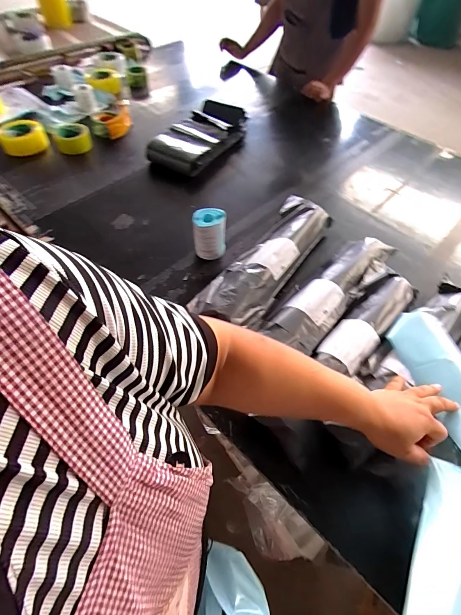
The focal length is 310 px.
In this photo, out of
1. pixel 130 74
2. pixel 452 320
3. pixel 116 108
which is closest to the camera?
pixel 452 320

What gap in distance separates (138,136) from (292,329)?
32.21 inches

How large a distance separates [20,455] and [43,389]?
34 mm

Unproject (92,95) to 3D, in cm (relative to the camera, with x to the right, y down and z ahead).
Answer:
(-46.9, -72.0, 106.4)

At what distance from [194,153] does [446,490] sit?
93.3 centimetres

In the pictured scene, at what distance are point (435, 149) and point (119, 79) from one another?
1173 mm

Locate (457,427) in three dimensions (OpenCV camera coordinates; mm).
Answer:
(327, 173, 449)

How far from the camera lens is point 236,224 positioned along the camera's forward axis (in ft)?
2.702

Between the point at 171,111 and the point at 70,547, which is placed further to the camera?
the point at 171,111

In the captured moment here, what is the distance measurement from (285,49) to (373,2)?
35.2 centimetres

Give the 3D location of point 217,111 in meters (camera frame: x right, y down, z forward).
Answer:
(-0.040, -0.624, 0.995)

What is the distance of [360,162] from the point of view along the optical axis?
3.609 ft

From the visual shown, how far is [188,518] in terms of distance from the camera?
0.836ft

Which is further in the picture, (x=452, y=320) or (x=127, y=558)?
(x=452, y=320)

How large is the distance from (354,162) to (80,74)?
1.043 meters

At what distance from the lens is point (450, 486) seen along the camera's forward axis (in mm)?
379

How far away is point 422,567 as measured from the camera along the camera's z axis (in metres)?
0.311

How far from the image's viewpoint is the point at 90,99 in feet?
3.518

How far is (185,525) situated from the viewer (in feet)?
0.829

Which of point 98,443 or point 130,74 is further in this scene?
point 130,74

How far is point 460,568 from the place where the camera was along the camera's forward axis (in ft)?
1.042

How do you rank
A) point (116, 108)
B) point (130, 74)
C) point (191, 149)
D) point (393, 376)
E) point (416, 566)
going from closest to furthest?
point (416, 566) → point (393, 376) → point (191, 149) → point (116, 108) → point (130, 74)

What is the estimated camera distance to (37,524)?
0.167 meters
